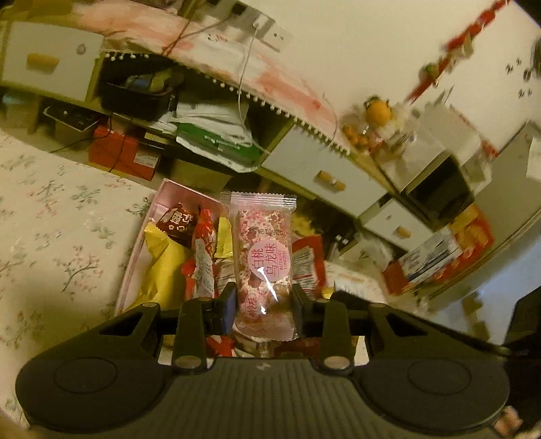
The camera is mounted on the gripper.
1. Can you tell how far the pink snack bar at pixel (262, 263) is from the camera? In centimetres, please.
14.9
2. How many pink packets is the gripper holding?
Just one.
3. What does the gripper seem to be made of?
It seems to be made of black plastic.
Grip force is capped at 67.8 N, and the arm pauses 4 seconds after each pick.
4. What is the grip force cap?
The grip force is capped at 67.8 N.
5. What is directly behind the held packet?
An open box filled with colourful wrapped items is behind it.
